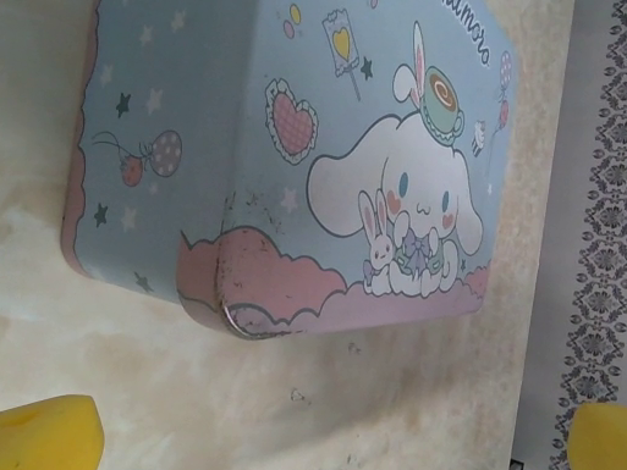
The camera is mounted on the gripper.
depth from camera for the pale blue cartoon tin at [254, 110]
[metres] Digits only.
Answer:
0.102
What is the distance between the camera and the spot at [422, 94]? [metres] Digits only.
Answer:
0.158
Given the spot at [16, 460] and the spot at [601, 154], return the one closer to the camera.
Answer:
spot at [16, 460]
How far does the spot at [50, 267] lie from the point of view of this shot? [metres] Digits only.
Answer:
0.145
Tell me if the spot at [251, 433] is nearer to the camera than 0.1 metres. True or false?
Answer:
false
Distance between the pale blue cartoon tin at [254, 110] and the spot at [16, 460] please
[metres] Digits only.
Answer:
0.074
